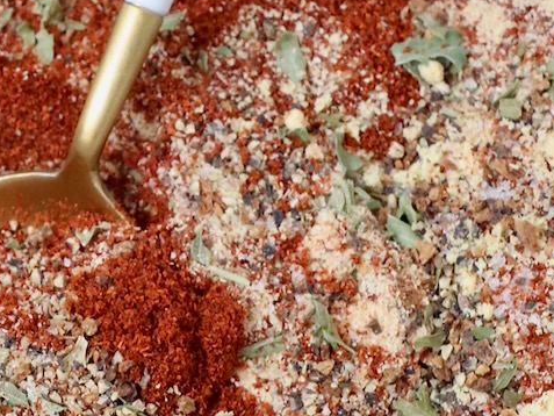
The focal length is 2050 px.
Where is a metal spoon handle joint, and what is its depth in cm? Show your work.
Location: (113, 80)
Edge pixels: (80, 160), (144, 7)
Apparent span = √((144 - 80)² + (160 - 7)²) = 166 px
Physical span ≈ 2.3 cm
Distance = focal length · physical span / apparent span = 2050 · 2.3 / 166 = 28.4 cm
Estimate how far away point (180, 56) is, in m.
0.30
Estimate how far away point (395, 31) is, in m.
0.29
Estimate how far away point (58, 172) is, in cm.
28.7
